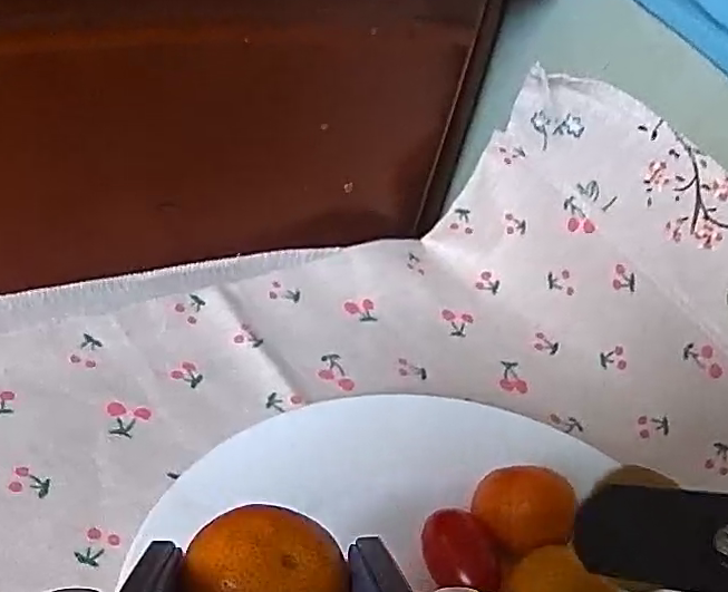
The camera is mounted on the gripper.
depth of the surface at (213, 255) relative to the surface at (12, 472), how much more
=> 10.5cm
I need to know: is the surface at (293, 464) nearer the camera than the surface at (203, 546) is? (Y/N)
=> N
Estimate how far from the lens the surface at (264, 62) is.
=> 28.8cm
Report the depth value at the surface at (225, 299).
=> 31.7cm
Length of the straight line joining the surface at (203, 546) and the surface at (213, 255)?
=> 20.8cm
How far back from the lens is the surface at (165, 357)?
=> 28.8cm
Between the surface at (293, 464) and the surface at (165, 357), what's the distance?
=> 6.8cm
